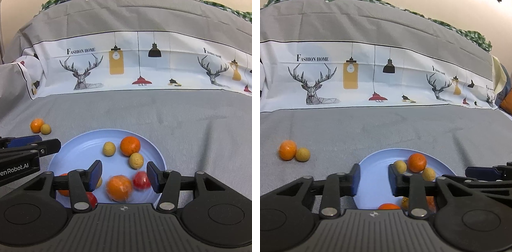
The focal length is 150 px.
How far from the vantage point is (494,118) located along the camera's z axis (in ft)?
2.517

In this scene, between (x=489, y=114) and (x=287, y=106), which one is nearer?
(x=287, y=106)

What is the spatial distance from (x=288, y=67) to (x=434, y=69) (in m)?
0.670

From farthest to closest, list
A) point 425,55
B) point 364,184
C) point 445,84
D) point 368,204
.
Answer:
point 445,84 > point 425,55 > point 364,184 > point 368,204

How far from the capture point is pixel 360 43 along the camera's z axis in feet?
1.825

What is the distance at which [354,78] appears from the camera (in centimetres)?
59.4

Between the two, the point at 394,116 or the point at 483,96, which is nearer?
the point at 394,116

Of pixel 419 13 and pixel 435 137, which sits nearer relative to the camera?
pixel 435 137

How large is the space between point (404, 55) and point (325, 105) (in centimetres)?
41.1

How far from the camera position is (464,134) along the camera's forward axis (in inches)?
19.17

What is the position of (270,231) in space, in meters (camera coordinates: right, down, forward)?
(-0.044, 0.041, 0.035)

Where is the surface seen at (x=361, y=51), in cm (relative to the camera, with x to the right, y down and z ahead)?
(-9.7, -30.6, 56.9)

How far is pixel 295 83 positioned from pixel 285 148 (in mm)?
345

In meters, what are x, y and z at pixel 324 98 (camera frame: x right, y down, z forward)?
(-0.226, -0.104, 0.523)

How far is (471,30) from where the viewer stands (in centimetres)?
89.3

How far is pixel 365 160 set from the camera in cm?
26.3

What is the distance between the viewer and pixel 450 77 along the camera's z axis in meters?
0.798

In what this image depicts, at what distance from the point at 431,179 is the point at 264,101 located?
561 millimetres

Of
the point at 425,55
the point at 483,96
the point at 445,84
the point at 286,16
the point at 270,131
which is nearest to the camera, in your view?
the point at 270,131

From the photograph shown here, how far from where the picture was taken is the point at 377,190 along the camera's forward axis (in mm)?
236

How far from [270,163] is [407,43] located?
27.31 inches

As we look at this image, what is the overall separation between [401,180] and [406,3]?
0.964m

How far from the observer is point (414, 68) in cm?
68.1
